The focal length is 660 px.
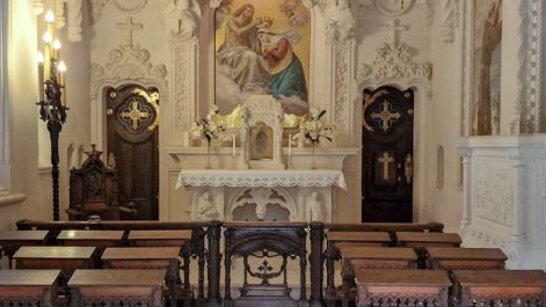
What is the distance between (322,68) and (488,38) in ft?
13.8

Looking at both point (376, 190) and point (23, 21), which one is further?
point (376, 190)

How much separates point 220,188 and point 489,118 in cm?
441

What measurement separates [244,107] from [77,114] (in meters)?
3.07

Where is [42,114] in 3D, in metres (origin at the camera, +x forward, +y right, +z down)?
(8.41, -2.93, -0.50)

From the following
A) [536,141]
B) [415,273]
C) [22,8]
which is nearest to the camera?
[415,273]

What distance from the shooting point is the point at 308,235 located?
24.6 ft

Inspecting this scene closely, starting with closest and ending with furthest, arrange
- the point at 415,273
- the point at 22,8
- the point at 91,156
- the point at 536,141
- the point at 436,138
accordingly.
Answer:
the point at 415,273 < the point at 536,141 < the point at 22,8 < the point at 91,156 < the point at 436,138

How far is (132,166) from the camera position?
12.9 m

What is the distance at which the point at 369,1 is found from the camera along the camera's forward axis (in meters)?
12.6

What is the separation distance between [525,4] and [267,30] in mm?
6448

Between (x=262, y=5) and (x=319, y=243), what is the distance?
7306mm

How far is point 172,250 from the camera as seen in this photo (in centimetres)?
506

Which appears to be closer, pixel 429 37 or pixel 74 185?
pixel 74 185

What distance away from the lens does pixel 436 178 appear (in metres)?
12.1

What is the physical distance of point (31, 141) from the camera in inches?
336

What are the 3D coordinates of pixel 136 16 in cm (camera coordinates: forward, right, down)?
(1270, -261, -261)

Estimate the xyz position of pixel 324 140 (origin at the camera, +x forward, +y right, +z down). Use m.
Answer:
(12.09, 0.93, -0.23)

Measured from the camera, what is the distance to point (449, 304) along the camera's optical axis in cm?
429

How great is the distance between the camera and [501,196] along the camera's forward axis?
5945 mm

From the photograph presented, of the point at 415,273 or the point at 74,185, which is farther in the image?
the point at 74,185

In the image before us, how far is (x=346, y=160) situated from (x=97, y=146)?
15.5 feet

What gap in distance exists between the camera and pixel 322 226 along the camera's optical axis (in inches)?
267
